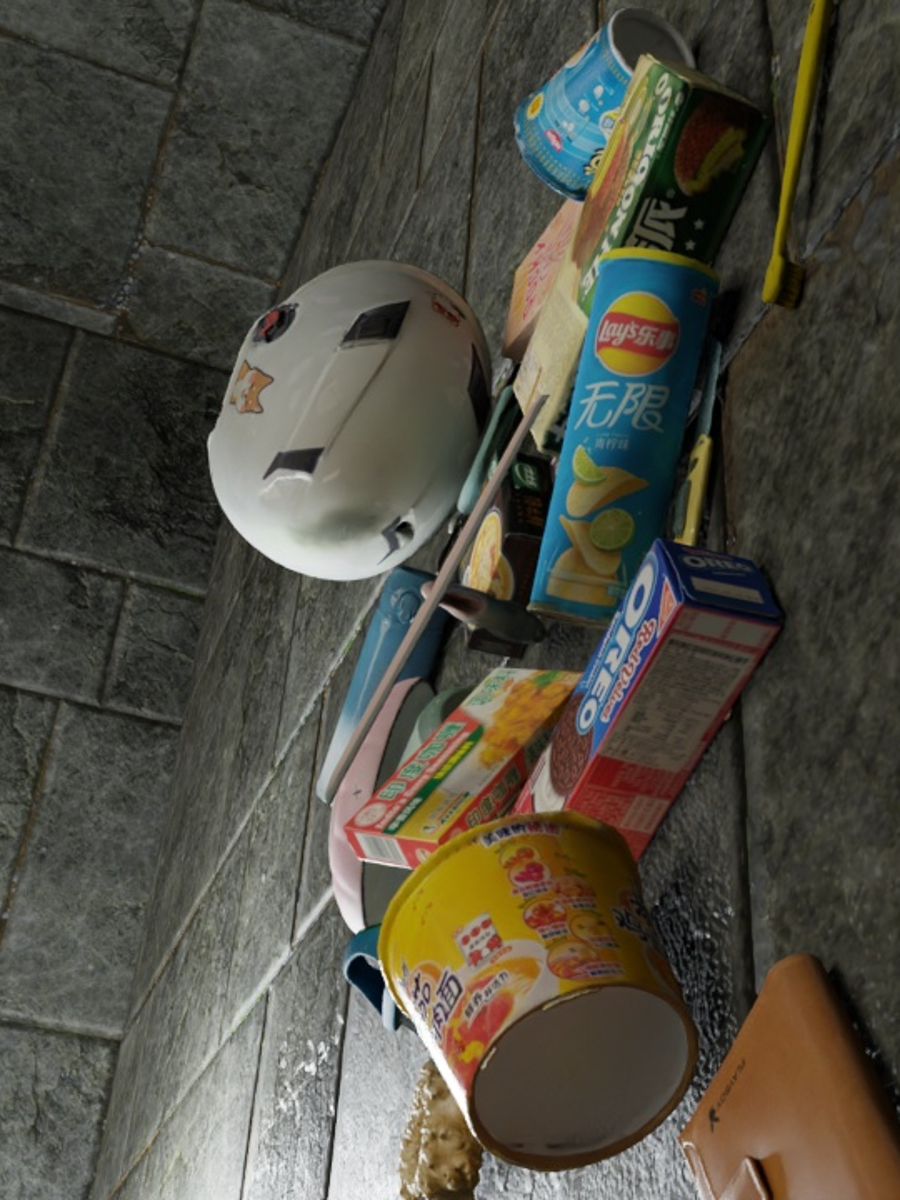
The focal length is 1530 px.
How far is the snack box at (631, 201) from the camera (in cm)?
96.8
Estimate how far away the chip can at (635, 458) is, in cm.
87.4
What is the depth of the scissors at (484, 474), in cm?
120.0
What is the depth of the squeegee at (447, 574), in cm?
92.8
